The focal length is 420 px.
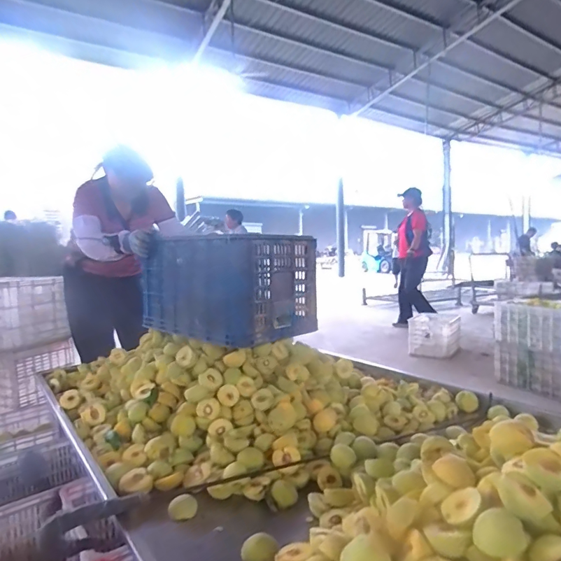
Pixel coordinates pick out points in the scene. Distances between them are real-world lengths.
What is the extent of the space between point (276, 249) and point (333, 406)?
0.502m

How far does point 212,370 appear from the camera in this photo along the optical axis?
1.170 meters

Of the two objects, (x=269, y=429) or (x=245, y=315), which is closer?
(x=269, y=429)

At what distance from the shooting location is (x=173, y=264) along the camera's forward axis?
1.423 meters

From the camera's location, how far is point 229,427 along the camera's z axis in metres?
1.100

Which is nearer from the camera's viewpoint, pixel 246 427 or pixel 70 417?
pixel 246 427

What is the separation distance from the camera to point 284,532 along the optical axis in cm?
83.4

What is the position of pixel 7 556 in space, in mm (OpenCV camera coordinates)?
(-720, 728, 1106)

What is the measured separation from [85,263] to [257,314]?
997 mm

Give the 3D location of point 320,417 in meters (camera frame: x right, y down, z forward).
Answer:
(0.110, 0.382, 1.167)

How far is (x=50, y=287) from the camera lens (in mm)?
1964

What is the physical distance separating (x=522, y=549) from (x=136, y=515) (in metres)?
0.652

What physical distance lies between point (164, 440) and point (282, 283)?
55.0 cm

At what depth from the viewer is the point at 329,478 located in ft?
3.048

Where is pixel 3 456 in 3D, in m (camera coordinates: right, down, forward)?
(-0.927, 0.588, 1.402)

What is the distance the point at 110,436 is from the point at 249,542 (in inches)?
20.52

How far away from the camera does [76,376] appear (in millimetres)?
1657

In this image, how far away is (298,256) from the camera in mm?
1352

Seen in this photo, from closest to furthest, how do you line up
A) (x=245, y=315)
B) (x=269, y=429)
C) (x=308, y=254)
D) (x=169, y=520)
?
(x=169, y=520), (x=269, y=429), (x=245, y=315), (x=308, y=254)

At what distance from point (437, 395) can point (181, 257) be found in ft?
3.199

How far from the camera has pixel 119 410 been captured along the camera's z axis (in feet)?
3.946

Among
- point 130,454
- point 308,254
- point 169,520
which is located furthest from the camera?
point 308,254
